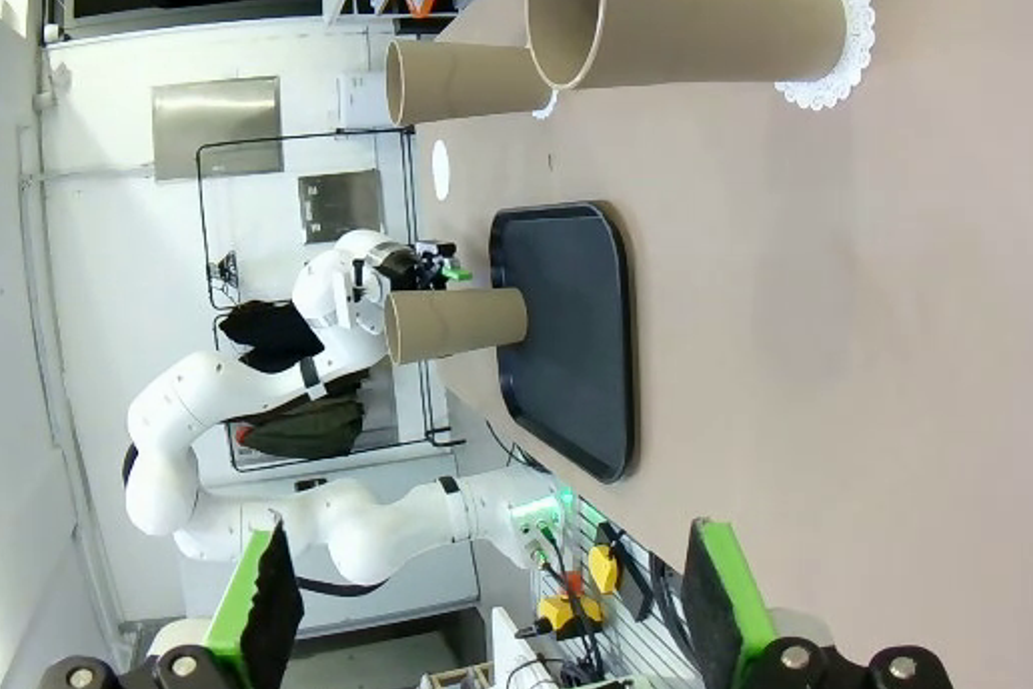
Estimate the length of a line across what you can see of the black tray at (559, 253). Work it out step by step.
Real size ≈ 26.2 cm
Opposite edges: (554, 207), (574, 460)
Size in the image = √((574 − 554)² + (460 − 207)²) = 254 px
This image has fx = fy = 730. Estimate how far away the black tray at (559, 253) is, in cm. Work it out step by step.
Distance from the camera = focal length × real size ÷ size in the image = 730 × 26.2 ÷ 254 = 75.3 cm
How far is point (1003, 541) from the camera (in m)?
0.27
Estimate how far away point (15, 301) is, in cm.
345.1
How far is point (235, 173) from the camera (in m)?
4.30
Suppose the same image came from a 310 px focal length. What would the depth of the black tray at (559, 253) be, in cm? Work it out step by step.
Distance from the camera = focal length × real size ÷ size in the image = 310 × 26.2 ÷ 254 = 32.0 cm
